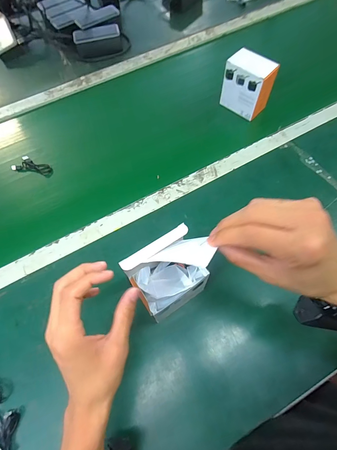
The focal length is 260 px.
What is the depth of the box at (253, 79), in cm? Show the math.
Edge pixels: (257, 53), (233, 112)
True size ≈ 15.3 cm
Size in the image = √((257 - 233)² + (112 - 53)²) = 64 px
Depth = focal length · true size / size in the image = 260 · 15.3 / 64 = 62.2 cm
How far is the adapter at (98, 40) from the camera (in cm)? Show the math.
Edge pixels: (75, 46), (121, 37)
True size ≈ 13.4 cm
Size in the image = √((121 - 75)² + (46 - 37)²) = 47 px
Depth = focal length · true size / size in the image = 260 · 13.4 / 47 = 74.1 cm
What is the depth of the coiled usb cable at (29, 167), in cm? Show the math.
Edge pixels: (11, 165), (53, 173)
True size ≈ 10.1 cm
Size in the image = √((53 - 11)² + (173 - 165)²) = 43 px
Depth = focal length · true size / size in the image = 260 · 10.1 / 43 = 61.1 cm
